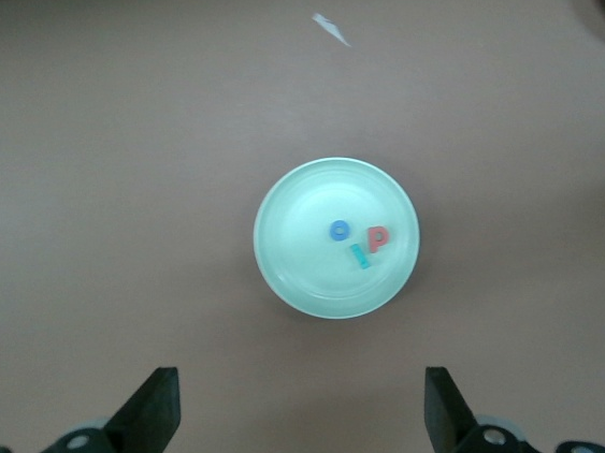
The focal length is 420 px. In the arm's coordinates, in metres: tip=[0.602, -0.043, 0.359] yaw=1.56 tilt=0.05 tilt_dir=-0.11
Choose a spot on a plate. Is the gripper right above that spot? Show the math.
Plate: pixel (337, 230)
Where the gripper would land: (323, 227)
Gap right in the image ≈ 0.018 m
Gap up in the image ≈ -0.004 m
Image right, in the arm's axes = (cos(yaw), sin(yaw)) = (cos(1.56), sin(1.56)) = (0.011, 1.000)
Image up, in the arm's axes = (-sin(yaw), cos(yaw)) = (-1.000, 0.011)
Move = gap right * image right + gap up * image up = 0.018 * (0.011, 1.000) + (-0.004) * (-1.000, 0.011) = (0.004, 0.018) m
Goal = tip + move = (0.602, -0.043) + (0.004, 0.018) = (0.606, -0.025) m
Distance to move = sqrt(0.004^2 + 0.018^2) = 0.018 m
Lined up (within 0.02 m)? 0.018 < 0.02, so yes
